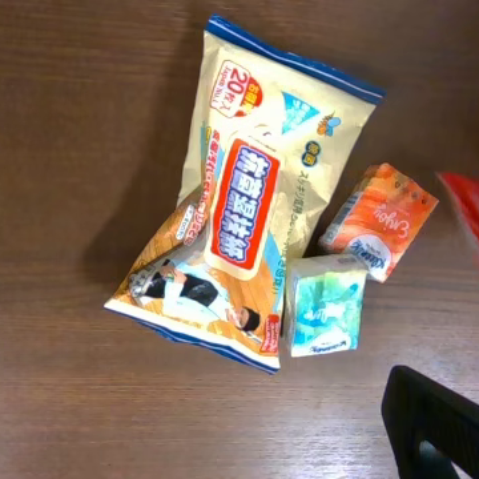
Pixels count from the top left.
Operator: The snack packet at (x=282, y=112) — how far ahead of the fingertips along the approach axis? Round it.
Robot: Approximately 24 cm.
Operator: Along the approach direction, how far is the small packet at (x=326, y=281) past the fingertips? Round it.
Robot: 19 cm.
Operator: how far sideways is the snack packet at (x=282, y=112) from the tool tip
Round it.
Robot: My estimate is 8 cm right.
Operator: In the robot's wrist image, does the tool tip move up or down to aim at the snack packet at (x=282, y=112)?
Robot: Should be up.
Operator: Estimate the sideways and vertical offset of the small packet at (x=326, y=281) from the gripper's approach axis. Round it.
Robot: The gripper should go 11 cm right and 9 cm down.
